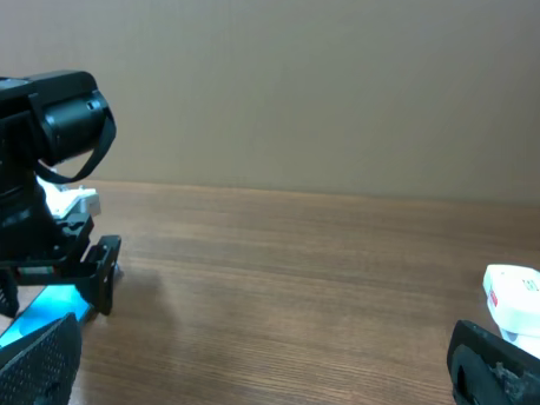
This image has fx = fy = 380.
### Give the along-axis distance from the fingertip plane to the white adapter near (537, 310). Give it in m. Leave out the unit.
0.159

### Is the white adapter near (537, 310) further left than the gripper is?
No

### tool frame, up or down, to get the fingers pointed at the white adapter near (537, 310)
down

